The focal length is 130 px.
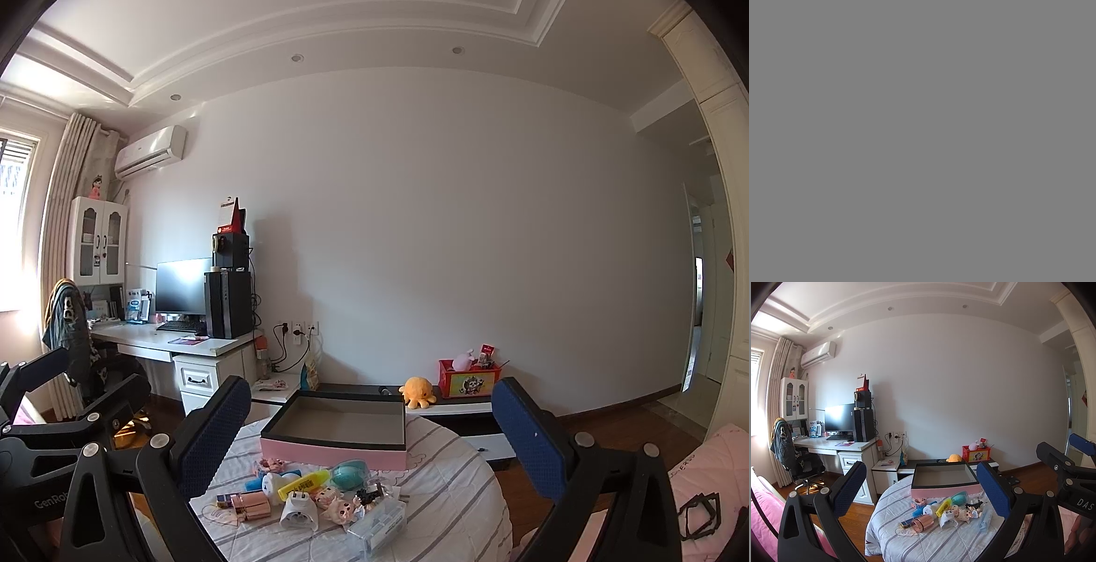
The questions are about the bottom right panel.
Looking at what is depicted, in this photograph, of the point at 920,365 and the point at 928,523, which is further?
the point at 920,365

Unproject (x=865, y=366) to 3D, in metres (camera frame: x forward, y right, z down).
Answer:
(1.676, -0.796, -0.833)

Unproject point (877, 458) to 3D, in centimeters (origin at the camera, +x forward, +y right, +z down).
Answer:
(157.3, -53.8, 43.5)

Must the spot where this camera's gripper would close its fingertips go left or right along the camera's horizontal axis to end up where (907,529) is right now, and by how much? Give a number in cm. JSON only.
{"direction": "left", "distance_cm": 3.9}

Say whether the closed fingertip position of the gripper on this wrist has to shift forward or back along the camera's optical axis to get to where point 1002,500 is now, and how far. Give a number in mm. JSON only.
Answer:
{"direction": "back", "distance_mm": 68}

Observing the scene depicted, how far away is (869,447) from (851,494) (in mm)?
1442

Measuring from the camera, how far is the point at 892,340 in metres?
1.633

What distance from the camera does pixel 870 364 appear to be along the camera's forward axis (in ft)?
5.483

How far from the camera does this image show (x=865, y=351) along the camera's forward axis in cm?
165.8

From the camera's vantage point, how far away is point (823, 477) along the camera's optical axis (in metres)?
1.749

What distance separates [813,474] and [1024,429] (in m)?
3.179

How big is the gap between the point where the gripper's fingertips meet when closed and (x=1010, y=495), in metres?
0.091

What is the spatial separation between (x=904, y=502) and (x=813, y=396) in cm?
238.4

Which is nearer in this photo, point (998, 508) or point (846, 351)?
point (998, 508)

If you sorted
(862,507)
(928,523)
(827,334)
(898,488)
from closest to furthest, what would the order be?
(928,523), (898,488), (862,507), (827,334)

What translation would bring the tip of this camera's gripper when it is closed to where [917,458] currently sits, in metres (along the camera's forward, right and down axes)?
(1.605, -0.033, 0.428)

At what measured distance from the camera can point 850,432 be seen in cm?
164.7

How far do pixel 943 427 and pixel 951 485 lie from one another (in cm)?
125.2

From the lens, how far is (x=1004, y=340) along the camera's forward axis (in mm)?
1543

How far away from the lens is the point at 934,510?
350 millimetres

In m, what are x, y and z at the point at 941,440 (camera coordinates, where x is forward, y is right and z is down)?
(1.707, 0.271, 0.215)

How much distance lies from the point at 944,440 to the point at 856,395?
1.232m

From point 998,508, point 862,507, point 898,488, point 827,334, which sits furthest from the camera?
point 827,334

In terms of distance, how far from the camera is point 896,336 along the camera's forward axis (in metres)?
1.626

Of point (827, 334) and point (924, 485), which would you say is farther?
point (827, 334)

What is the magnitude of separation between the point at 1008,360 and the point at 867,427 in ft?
7.407

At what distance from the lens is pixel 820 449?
1.205 metres
